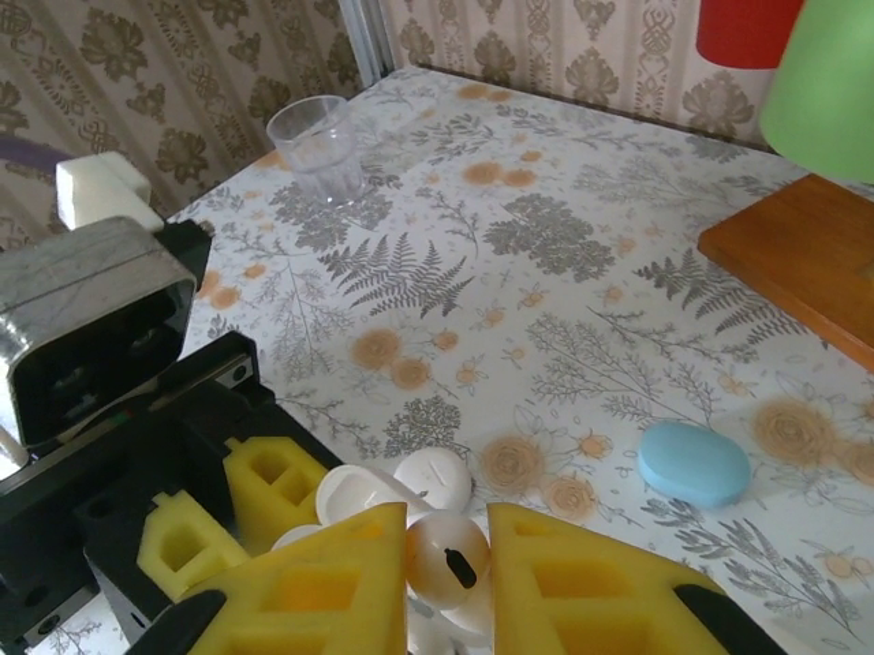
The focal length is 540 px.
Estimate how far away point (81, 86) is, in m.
0.57
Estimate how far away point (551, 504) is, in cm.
32.4
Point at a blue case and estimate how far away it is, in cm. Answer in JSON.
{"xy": [694, 464], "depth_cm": 29.6}
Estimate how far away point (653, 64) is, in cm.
53.5
